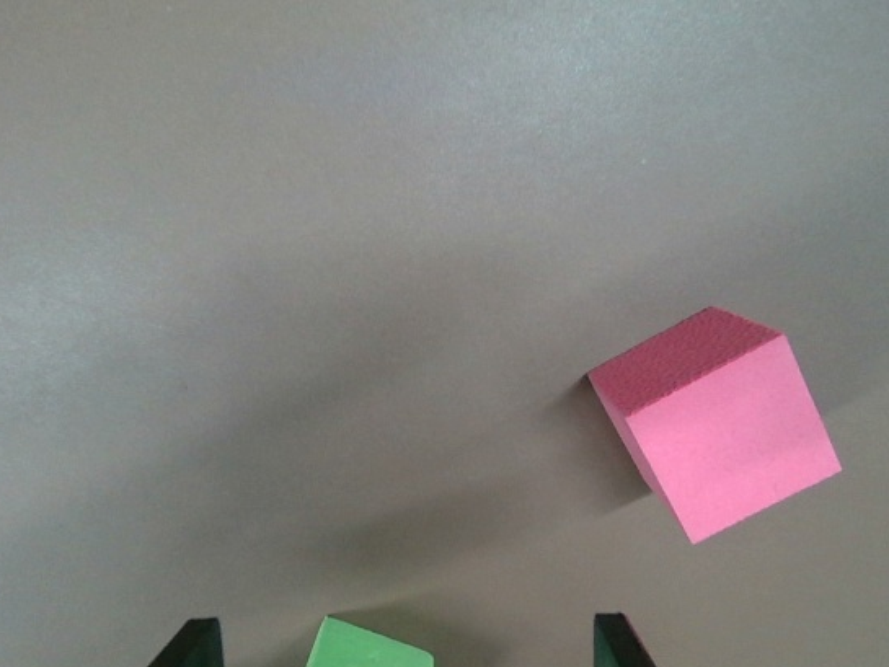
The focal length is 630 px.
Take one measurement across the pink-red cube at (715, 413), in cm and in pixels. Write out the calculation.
Actual span ≈ 8.0 cm
Endpoints: (672, 327), (763, 508)
Span in the image = √((763 - 672)² + (508 - 327)²) = 203 px
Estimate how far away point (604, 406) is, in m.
0.268
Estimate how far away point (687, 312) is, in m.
0.267
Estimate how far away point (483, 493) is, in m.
0.291
